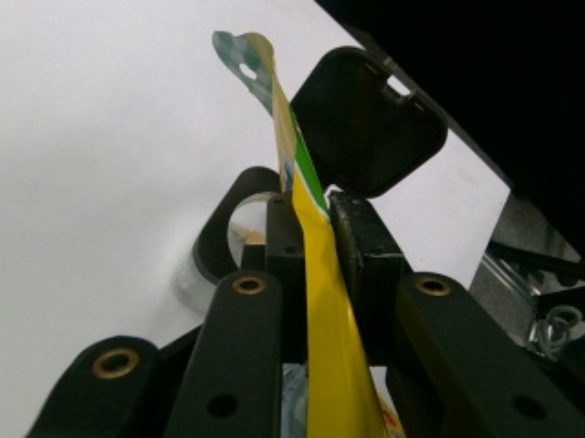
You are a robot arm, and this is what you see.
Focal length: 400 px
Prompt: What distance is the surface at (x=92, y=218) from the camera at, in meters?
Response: Somewhere near 0.256 m.

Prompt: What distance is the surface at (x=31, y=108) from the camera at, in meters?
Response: Somewhere near 0.263 m.

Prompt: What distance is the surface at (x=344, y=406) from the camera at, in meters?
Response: Somewhere near 0.067 m.

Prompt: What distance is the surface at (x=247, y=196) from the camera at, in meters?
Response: Somewhere near 0.219 m.

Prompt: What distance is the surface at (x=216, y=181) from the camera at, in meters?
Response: Somewhere near 0.305 m.

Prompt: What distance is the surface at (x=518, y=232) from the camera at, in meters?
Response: Somewhere near 1.456 m.

